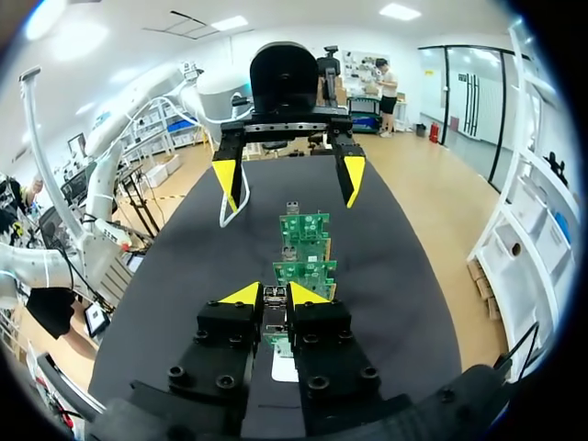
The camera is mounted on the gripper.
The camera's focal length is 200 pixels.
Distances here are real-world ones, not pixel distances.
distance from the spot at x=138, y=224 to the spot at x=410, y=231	100.3 in
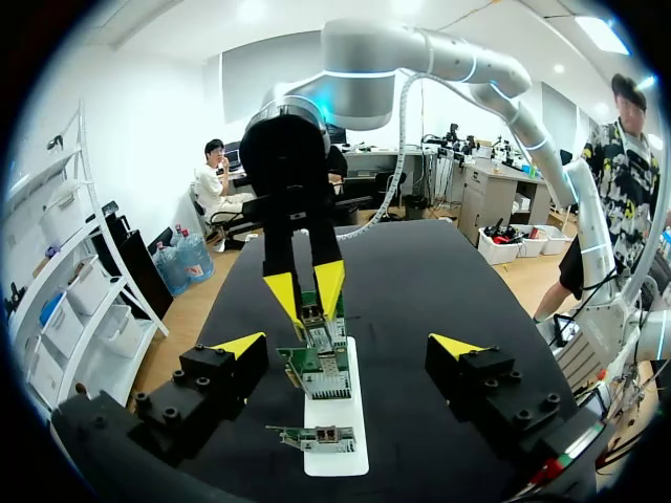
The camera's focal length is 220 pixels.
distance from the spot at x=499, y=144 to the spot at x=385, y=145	61.9 in
